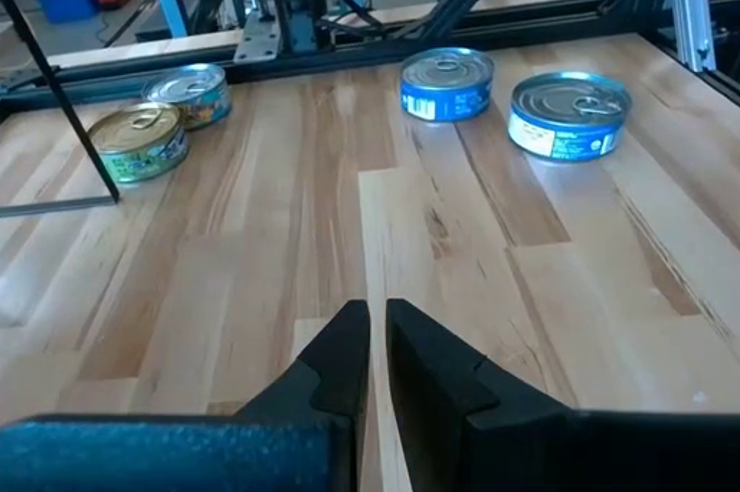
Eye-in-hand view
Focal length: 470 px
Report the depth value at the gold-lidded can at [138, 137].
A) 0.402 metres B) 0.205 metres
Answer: A
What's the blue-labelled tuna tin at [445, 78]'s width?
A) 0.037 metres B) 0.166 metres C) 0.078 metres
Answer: C
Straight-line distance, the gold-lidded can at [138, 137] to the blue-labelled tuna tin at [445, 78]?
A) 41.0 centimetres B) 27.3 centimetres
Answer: B
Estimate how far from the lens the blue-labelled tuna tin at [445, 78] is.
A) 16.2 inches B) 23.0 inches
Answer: A
